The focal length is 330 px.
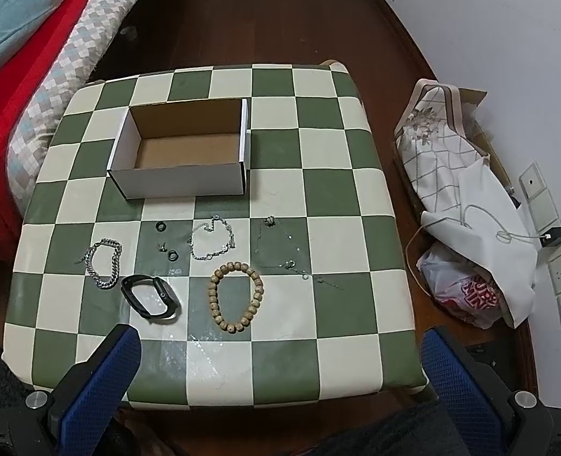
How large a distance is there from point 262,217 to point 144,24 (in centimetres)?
163.6

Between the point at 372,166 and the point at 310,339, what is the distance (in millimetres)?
273

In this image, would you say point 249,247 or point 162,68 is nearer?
point 249,247

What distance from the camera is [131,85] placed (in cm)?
55.9

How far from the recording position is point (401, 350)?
14.42 inches

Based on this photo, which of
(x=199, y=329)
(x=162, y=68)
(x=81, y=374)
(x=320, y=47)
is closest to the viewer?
(x=81, y=374)

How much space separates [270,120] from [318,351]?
0.36 m

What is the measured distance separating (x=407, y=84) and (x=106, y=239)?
52.52 inches

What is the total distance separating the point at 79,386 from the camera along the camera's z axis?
0.225 ft

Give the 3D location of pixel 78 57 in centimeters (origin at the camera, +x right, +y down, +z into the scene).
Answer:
(-49.0, -41.5, 62.3)

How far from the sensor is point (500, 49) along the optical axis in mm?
754

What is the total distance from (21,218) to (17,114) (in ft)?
0.69

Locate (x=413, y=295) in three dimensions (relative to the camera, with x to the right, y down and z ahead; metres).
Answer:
(0.368, 0.187, 0.864)

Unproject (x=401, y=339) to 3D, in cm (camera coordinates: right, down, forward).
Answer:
(14.7, 13.5, 37.3)

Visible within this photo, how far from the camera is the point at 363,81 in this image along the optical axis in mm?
1259

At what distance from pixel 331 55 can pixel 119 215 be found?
1.26 m

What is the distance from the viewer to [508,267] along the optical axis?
24.47 inches

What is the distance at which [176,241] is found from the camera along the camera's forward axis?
420 mm

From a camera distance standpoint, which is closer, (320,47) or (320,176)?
(320,176)

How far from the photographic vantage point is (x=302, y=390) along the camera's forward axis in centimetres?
34.5

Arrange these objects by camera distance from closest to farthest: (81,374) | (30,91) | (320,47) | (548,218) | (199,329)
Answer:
(81,374) → (199,329) → (30,91) → (548,218) → (320,47)

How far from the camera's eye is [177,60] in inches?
50.34

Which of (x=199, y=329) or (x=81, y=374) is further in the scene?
(x=199, y=329)
